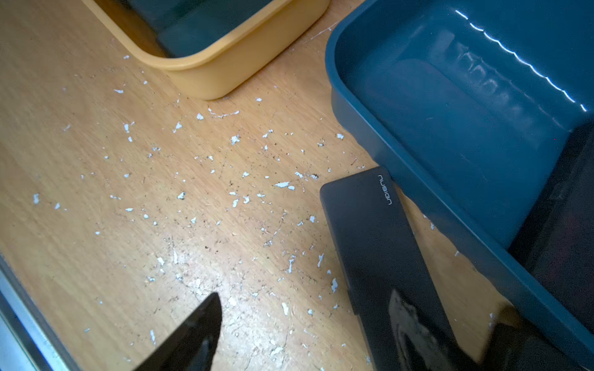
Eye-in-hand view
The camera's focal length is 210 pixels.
My fingers need to get to the blue tray at (x=462, y=97). Left or right, up or down, forward or back, by how much each?
A: 18.1 centimetres to the right, 6.5 centimetres down, 19.4 centimetres forward
B: 18.1 centimetres to the left, 6.5 centimetres up, 19.4 centimetres forward
C: 18.1 centimetres to the right, 6.5 centimetres up, 19.4 centimetres forward
D: 18.1 centimetres to the left, 6.5 centimetres down, 19.4 centimetres forward
C
